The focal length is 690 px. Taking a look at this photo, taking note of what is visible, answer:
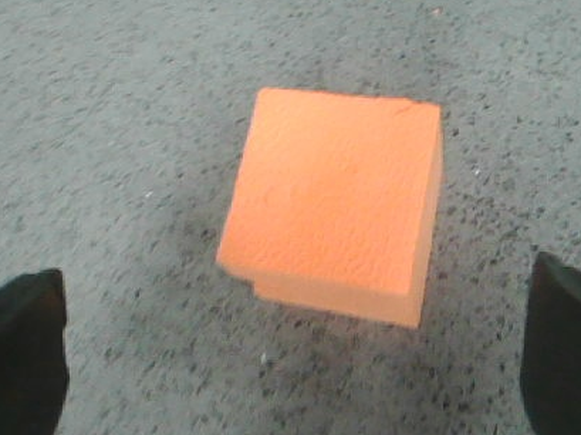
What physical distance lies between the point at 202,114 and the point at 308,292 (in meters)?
0.11

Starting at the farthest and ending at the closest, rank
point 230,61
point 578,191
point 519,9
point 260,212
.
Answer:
point 230,61 → point 519,9 → point 578,191 → point 260,212

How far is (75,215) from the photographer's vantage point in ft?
0.97

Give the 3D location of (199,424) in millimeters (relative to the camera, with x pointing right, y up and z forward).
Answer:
(-33, -74, 260)

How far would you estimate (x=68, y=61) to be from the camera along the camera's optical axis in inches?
12.63

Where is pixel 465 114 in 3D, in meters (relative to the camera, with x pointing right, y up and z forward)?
(0.069, 0.041, 0.273)

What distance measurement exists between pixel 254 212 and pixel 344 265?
0.03m

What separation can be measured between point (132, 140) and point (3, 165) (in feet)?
0.20

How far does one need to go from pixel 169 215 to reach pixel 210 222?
0.060 ft

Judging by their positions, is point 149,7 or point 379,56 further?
point 149,7

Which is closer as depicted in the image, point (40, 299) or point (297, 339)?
point (40, 299)

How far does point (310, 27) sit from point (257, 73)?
1.22 inches

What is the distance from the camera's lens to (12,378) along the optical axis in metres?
0.09

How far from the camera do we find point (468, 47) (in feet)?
0.92

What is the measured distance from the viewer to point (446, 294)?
0.26m

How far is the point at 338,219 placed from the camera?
0.675 feet

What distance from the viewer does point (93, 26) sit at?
324 millimetres

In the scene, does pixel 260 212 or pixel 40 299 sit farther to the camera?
pixel 260 212

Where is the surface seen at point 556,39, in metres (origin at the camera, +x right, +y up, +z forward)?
(0.106, 0.071, 0.275)

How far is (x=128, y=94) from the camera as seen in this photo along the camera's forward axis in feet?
1.01

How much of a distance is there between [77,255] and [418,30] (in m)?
0.17

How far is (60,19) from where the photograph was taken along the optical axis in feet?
1.08

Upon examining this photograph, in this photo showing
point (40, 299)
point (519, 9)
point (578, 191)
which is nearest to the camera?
point (40, 299)
